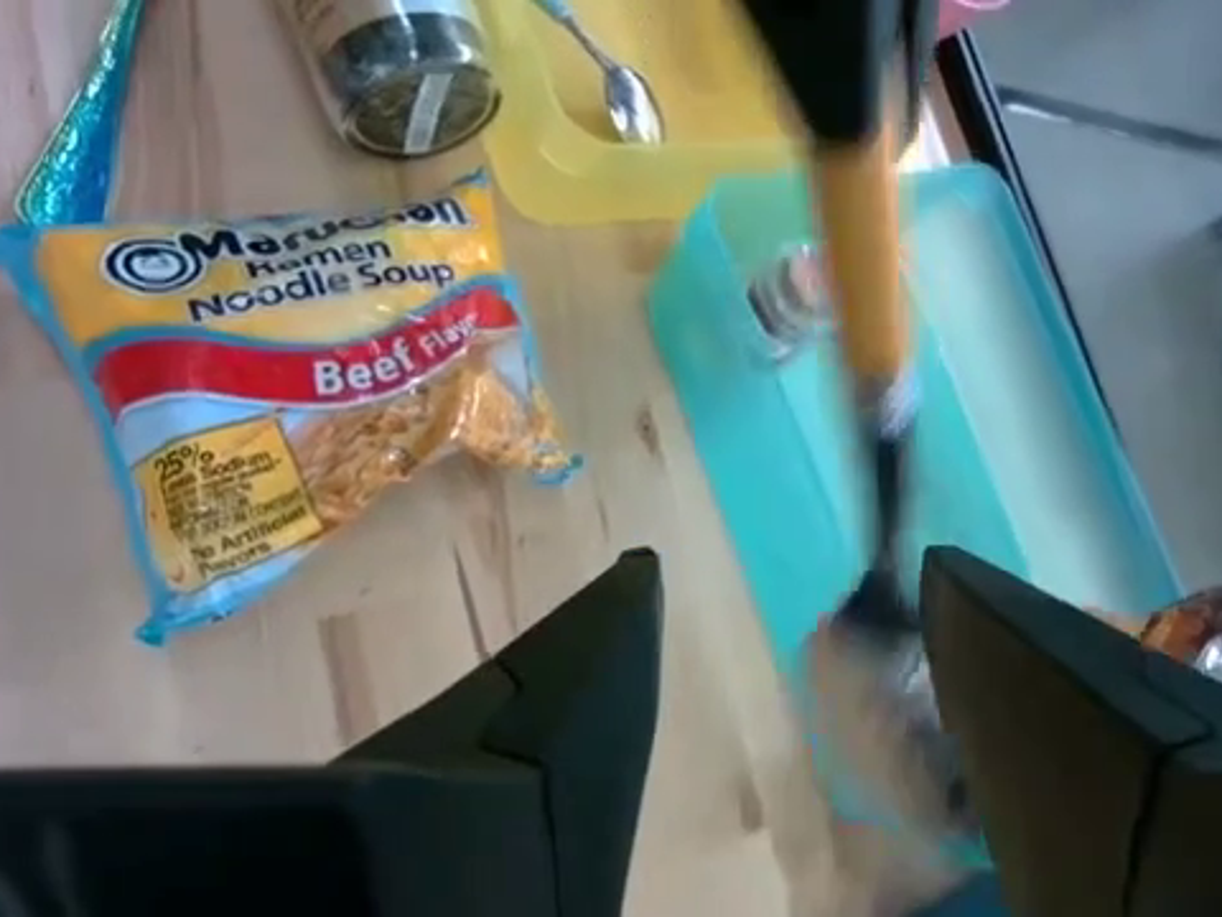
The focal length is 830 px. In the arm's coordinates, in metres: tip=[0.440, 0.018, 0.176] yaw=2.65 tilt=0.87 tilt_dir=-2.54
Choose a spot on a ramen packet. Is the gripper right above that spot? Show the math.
Ramen packet: at (296, 347)
Where the gripper would land: (478, 708)
Error right in the picture ≈ -0.069 m
Error up in the picture ≈ 0.083 m
Picture right, in the arm's axes = (cos(yaw), sin(yaw)) = (cos(2.65), sin(2.65)) = (-0.882, 0.472)
Picture up, in the arm's axes = (-sin(yaw), cos(yaw)) = (-0.472, -0.882)
Move = error right × picture right + error up × picture up = -0.069 × (-0.882, 0.472) + 0.083 × (-0.472, -0.882) = (0.022, -0.106) m
New position = tip + move = (0.440, 0.018) + (0.022, -0.106) = (0.462, -0.088) m
Distance to move = √(0.022² + (-0.106)²) = 0.108 m
Lined up (within 0.02 m)? 0.108 ≥ 0.02, so no
